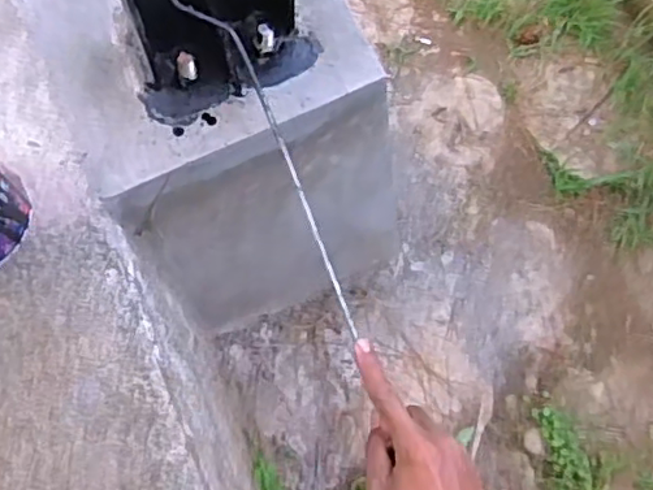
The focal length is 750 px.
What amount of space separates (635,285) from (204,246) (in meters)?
0.816

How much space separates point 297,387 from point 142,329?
605 mm

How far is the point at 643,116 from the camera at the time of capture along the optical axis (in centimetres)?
141.8

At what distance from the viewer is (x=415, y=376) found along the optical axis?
1.266 m

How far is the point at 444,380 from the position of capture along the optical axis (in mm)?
1264

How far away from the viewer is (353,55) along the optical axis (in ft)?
2.485

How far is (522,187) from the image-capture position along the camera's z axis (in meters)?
1.386

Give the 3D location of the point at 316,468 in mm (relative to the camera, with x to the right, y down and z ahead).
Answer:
(-15, 341, 1215)

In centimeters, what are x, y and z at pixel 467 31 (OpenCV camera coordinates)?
(28.4, -43.1, 147.0)

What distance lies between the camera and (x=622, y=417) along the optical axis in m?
1.272

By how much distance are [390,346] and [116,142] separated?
690mm

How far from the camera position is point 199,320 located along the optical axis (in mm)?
1089

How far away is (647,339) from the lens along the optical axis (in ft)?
4.326

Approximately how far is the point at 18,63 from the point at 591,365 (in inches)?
39.89

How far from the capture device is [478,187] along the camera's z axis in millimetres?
1382

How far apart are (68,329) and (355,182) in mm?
411

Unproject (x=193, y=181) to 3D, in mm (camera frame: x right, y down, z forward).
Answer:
(-133, -66, 750)
